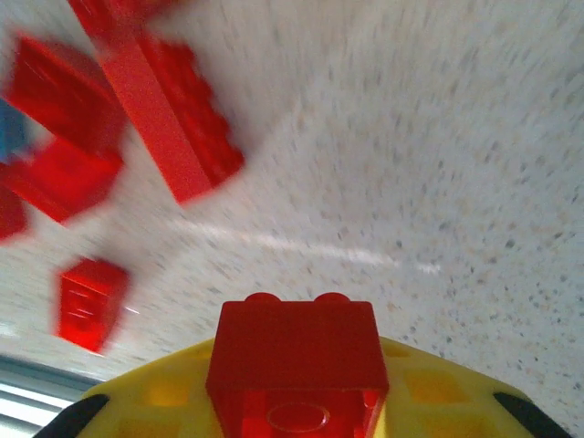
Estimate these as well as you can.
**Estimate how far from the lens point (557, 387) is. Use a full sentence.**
The depth of point (557, 387) is 175 mm.

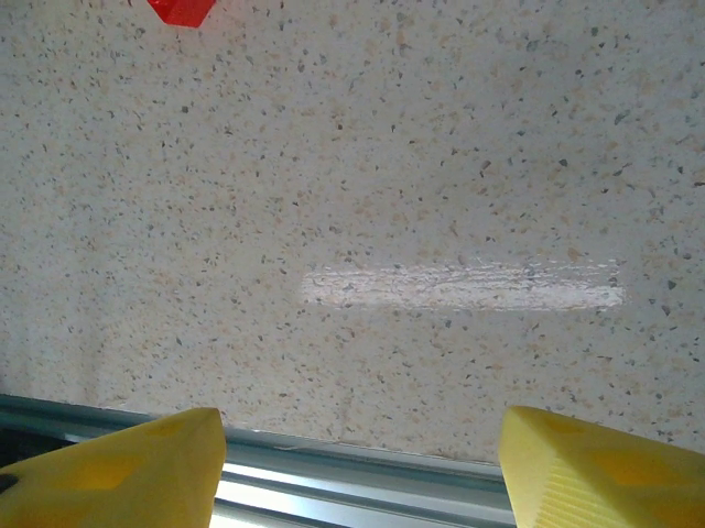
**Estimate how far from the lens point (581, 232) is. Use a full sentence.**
The depth of point (581, 232) is 156 mm.

